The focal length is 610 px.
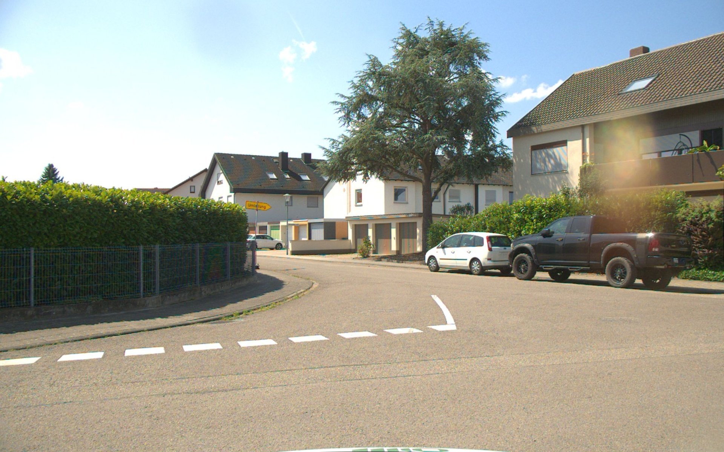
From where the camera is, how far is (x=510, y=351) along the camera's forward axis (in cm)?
755

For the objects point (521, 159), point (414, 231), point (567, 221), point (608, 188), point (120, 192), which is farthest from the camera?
point (414, 231)

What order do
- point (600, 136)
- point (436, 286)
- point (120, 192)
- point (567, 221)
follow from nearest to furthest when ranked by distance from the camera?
point (120, 192) < point (436, 286) < point (567, 221) < point (600, 136)

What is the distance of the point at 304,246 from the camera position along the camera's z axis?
148ft

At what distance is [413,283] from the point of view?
1841 cm

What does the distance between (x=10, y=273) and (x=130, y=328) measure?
8.45 feet

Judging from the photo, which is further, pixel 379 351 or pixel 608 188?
pixel 608 188

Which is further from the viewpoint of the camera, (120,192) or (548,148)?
(548,148)

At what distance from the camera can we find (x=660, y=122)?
1102 inches

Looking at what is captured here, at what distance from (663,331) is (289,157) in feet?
233

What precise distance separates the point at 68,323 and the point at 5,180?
355cm

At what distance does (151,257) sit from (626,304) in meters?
10.2

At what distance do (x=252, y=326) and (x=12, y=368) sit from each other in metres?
3.95

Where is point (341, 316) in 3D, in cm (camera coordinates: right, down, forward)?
(-49, 168, 1137)

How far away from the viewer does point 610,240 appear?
57.9 feet

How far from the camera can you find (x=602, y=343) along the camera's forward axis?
8013mm

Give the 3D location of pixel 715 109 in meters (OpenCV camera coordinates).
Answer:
(14.77, -4.59, 25.89)

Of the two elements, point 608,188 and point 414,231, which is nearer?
point 608,188

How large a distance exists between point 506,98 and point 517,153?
3602 millimetres

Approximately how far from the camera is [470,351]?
758 centimetres

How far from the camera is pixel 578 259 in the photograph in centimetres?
1855

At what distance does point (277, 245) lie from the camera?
5557 centimetres

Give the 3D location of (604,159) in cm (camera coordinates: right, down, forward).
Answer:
(1185, -299, 3046)
